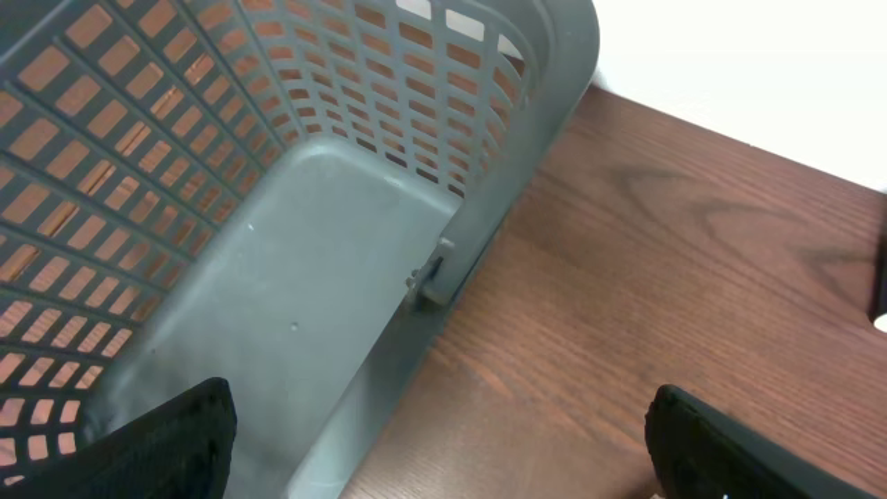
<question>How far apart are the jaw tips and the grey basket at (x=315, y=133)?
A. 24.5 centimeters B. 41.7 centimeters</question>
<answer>B</answer>
